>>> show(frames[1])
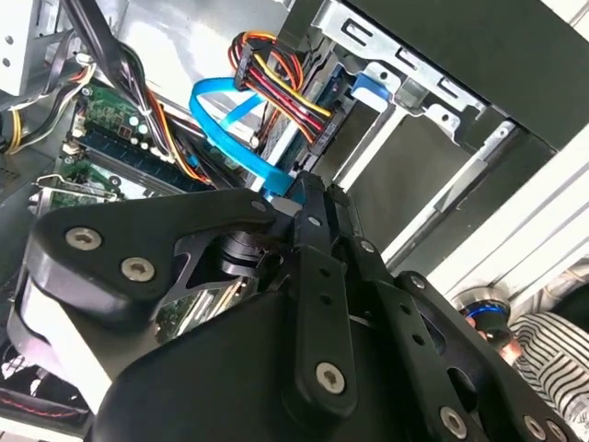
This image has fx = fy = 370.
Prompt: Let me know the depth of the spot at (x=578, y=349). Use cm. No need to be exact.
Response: I'd say 65 cm.

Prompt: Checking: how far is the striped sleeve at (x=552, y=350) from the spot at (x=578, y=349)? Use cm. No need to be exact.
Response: It's about 4 cm.

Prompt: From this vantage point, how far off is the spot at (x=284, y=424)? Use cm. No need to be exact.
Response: That's 6 cm.

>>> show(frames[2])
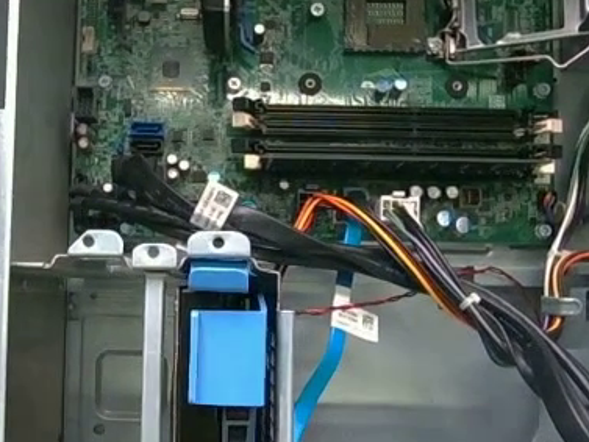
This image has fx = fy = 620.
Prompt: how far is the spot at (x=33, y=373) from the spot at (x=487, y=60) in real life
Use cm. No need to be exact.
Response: My estimate is 26 cm.

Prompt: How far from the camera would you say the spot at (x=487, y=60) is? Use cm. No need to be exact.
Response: It's about 33 cm away.

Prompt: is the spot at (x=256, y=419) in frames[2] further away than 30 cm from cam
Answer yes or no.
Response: No.

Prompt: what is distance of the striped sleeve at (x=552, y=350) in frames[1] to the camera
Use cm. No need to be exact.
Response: Roughly 68 cm from the viewpoint.

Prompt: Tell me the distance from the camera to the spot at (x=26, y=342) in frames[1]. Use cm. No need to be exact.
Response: Around 7 cm.

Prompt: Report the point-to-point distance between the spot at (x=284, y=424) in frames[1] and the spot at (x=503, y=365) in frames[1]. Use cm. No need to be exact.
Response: Somewhere around 7 cm.

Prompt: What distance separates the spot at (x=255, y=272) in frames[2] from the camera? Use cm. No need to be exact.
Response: Somewhere near 18 cm.

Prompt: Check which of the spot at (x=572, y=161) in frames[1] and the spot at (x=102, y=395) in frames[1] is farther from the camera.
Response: That would be the spot at (x=572, y=161) in frames[1].

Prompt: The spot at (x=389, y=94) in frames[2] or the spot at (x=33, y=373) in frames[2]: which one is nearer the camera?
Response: The nearer one is the spot at (x=33, y=373) in frames[2].

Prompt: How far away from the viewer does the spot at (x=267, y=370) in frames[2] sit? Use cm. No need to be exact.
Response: It's roughly 17 cm from the lens.

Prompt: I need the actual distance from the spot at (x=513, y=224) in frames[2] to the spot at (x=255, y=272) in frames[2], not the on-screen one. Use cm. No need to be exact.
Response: The distance is about 19 cm.

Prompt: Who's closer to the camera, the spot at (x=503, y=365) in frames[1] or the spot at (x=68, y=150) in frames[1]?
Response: the spot at (x=503, y=365) in frames[1]

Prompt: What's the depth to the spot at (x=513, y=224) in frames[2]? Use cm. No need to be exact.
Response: Close to 33 cm.

